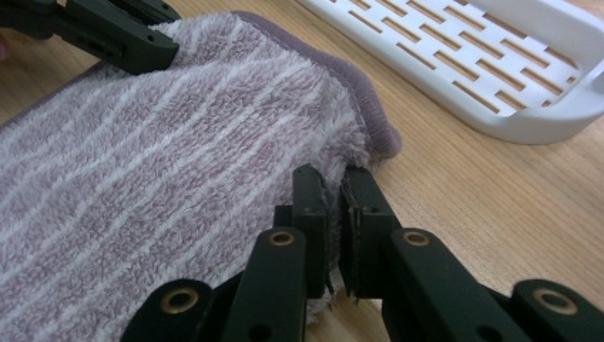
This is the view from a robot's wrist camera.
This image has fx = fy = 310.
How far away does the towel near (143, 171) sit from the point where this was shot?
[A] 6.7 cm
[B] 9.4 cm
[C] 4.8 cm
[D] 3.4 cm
B

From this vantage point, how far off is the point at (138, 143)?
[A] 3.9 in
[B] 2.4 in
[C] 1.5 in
A

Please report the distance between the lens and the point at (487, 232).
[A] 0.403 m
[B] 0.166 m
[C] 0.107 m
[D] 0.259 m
C

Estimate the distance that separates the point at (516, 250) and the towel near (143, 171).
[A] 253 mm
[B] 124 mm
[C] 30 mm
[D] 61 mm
B

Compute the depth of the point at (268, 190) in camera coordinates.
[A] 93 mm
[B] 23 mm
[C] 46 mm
A

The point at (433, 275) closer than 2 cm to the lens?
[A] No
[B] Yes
A

